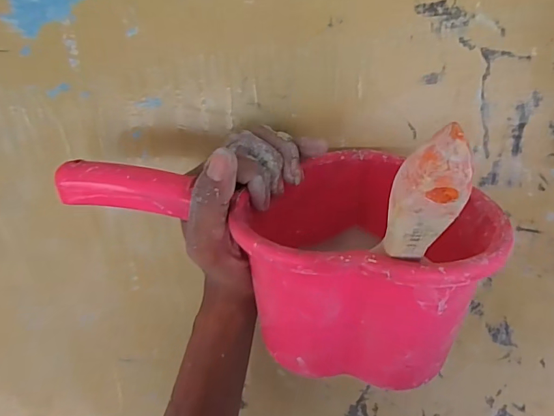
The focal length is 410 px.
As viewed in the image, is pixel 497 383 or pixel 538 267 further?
pixel 497 383

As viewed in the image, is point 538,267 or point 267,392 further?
point 267,392

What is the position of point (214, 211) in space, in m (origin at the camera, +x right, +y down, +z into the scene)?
(-0.037, 0.002, 0.242)

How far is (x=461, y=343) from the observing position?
392mm

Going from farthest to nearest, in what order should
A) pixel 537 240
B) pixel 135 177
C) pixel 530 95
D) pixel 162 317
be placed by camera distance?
pixel 162 317 > pixel 537 240 > pixel 530 95 > pixel 135 177

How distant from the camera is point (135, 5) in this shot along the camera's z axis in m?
0.289

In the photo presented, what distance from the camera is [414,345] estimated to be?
9.48 inches

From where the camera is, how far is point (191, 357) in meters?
0.310

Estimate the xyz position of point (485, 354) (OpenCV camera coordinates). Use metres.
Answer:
(0.201, 0.141, 0.394)

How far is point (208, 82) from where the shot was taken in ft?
1.006

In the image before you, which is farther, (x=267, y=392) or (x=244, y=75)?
(x=267, y=392)

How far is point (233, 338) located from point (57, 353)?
8.17 inches

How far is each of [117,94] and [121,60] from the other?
1.00 inches

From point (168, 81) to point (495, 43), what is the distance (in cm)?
23.9

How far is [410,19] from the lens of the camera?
286 mm

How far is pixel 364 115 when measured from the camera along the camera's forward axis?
0.314 meters

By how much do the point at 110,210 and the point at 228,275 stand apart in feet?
0.488

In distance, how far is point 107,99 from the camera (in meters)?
0.319

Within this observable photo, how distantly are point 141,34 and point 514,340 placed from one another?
0.420 meters

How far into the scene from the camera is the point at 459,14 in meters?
0.283

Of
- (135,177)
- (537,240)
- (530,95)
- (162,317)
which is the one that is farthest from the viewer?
(162,317)

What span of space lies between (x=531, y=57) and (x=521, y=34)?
0.060 ft

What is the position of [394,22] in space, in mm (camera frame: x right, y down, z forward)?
(83, -131, 287)
